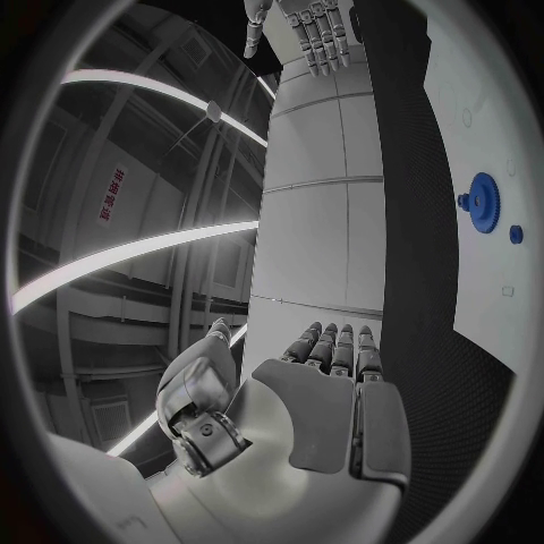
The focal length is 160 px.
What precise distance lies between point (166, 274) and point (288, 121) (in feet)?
7.520

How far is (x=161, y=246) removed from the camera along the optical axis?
1.276 meters

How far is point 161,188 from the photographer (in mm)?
1732

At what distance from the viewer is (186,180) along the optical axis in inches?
82.54

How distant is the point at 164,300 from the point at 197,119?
7.730 feet

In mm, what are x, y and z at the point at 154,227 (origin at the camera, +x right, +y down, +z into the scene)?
(-1642, -501, 1708)

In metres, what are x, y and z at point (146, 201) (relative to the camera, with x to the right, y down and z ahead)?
(-1.743, -0.784, 1.594)

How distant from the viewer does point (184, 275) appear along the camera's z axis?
1932 millimetres

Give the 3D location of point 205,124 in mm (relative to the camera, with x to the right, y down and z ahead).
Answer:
(-1049, -1827, 1807)

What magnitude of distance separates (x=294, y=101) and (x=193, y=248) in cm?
201.3

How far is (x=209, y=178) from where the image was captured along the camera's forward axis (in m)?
1.991

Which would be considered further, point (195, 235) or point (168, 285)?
point (168, 285)

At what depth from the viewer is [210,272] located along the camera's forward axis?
2033 mm

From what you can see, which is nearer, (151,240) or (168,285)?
(151,240)

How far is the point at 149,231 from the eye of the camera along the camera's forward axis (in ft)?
5.416

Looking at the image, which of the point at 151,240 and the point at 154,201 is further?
the point at 154,201

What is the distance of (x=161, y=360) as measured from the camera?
1738 mm

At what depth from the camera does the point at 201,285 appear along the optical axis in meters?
2.222

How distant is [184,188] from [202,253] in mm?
927

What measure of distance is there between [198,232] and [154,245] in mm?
474

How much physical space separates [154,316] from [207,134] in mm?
2346
